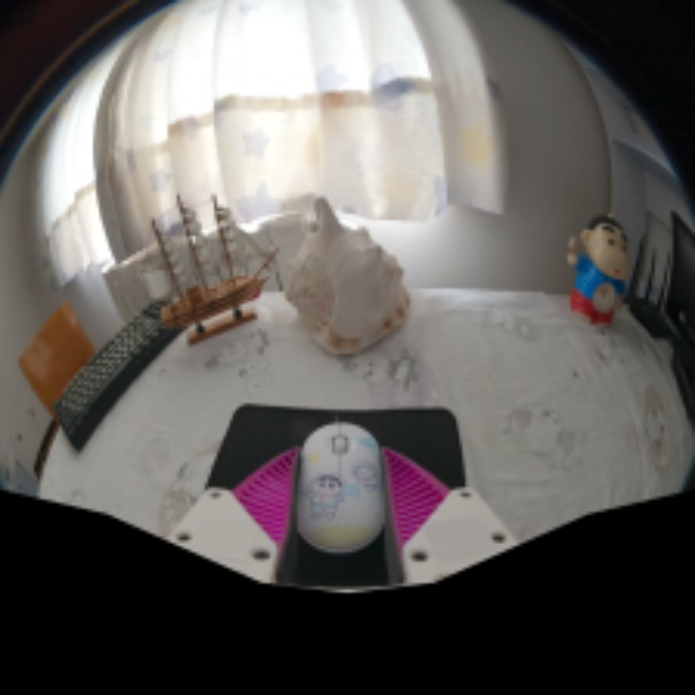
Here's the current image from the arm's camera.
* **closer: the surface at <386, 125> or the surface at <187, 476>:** the surface at <187, 476>
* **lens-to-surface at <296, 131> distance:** 49 centimeters
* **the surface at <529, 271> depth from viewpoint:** 65 centimeters
